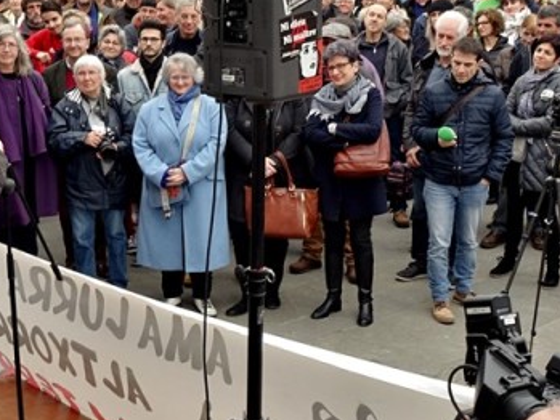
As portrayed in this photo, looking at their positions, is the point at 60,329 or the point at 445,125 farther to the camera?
the point at 445,125

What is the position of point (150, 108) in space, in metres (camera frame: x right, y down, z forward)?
(-0.81, -0.63, 6.45)

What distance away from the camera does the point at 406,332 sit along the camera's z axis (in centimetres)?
660

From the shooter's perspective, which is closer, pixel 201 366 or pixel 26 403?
pixel 201 366

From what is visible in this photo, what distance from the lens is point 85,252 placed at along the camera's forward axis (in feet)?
22.6

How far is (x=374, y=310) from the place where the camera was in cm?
700

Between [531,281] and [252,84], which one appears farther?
[531,281]

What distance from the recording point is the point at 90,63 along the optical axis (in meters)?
6.58

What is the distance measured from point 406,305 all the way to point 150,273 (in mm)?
1980

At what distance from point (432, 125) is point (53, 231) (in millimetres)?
3582

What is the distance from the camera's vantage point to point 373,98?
6532 millimetres

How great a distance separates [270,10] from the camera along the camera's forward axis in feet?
9.87

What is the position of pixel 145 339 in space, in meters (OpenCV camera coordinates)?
(-0.54, 0.52, 4.16)

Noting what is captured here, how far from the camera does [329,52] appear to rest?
257 inches

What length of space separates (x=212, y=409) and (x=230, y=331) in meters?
0.35

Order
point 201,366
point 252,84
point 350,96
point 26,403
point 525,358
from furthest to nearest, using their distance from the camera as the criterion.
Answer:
1. point 350,96
2. point 26,403
3. point 201,366
4. point 252,84
5. point 525,358

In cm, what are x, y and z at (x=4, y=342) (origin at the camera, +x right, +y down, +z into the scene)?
(-135, 65, 504)

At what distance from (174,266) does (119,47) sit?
6.20ft

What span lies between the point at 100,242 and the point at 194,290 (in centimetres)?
81

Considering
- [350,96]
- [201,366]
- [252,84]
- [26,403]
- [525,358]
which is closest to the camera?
[525,358]

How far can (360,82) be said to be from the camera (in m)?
6.59

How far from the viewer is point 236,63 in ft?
10.2

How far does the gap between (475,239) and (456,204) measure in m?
0.28
